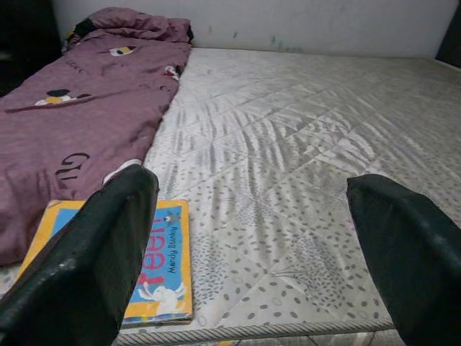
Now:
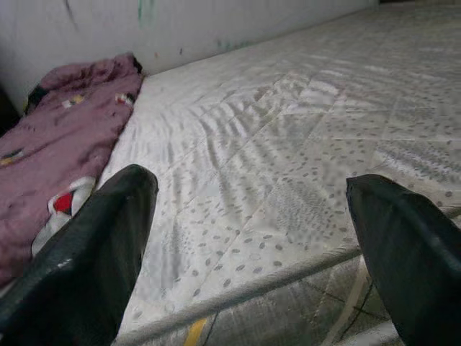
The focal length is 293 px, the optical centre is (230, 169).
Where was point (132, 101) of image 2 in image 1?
[179, 75]
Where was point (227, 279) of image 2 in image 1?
[252, 313]
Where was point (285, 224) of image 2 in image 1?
[305, 281]
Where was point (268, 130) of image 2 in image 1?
[304, 172]
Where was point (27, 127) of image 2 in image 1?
[72, 65]
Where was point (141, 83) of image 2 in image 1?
[189, 54]
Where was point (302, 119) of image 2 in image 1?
[337, 174]
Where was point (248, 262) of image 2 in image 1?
[270, 304]
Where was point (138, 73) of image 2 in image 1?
[188, 43]
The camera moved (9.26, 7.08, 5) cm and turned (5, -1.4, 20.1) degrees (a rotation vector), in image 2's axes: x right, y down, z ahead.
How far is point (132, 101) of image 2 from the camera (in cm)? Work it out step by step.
Match in image 1: (179, 75)
Lens distortion: small
Without the rotation = (179, 75) rotated by (-5, 1.4, -20.1) degrees = (163, 124)
Parallax in x = 163 - 132 = 31 px
Pixels from centre = 163 - 230 = -67 px
Depth = (focal length * move right - pixels from centre * move ahead) / parallax = (293 * 9.26 - (-67) * 5) / 31 = (2713.18 - (-335)) / 31 = 3048.18 / 31 = 98.3 cm
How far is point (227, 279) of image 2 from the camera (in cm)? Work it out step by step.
Match in image 1: (252, 313)
Lens distortion: small
Without the rotation = (252, 313) rotated by (-5, 1.4, -20.1) degrees = (316, 328)
Parallax in x = 316 - 227 = 89 px
Pixels from centre = 316 - 230 = 86 px
Depth = (focal length * move right - pixels from centre * move ahead) / parallax = (293 * 9.26 - 86 * 5) / 89 = (2713.18 - 430) / 89 = 2283.18 / 89 = 25.7 cm
